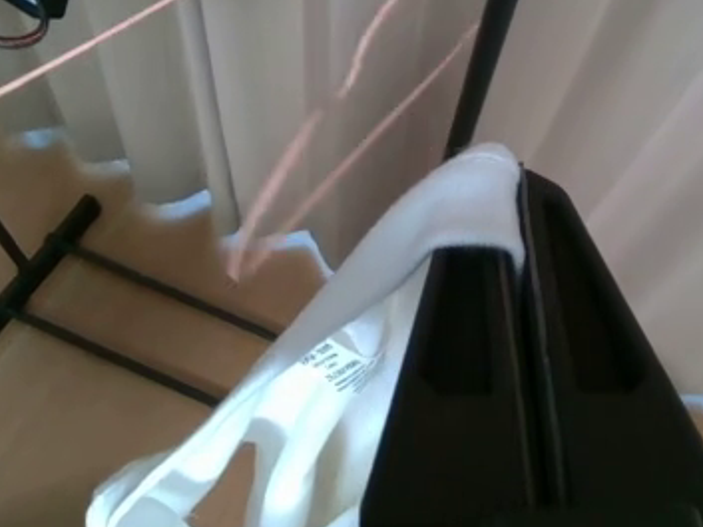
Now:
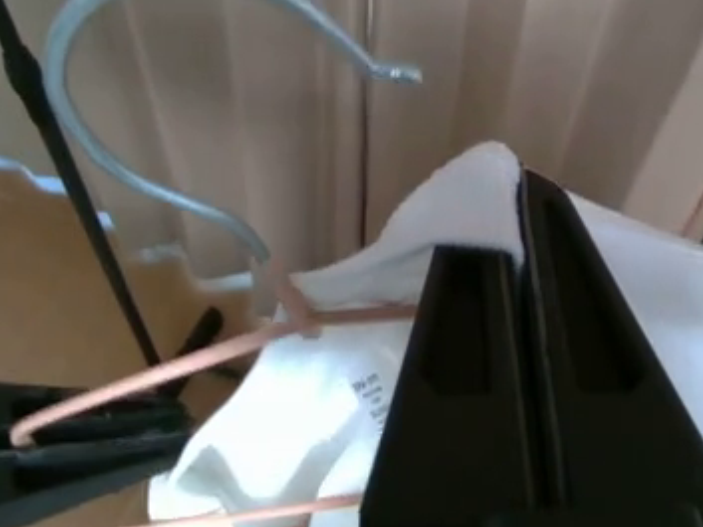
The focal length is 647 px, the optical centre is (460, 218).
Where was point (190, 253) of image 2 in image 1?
[73, 135]
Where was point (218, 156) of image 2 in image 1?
[77, 33]
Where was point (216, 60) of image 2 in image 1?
out of view
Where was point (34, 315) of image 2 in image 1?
out of view
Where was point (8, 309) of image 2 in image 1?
out of view
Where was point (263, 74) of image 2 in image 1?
out of view
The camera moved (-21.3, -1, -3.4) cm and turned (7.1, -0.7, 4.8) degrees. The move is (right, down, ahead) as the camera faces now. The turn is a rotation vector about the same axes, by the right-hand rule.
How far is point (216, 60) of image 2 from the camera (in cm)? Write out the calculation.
In image 1: out of view, so can't triangulate
Estimated depth ≈ 94.9 cm
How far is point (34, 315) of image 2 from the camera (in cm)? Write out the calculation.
In image 1: out of view, so can't triangulate
Estimated depth ≈ 127.8 cm
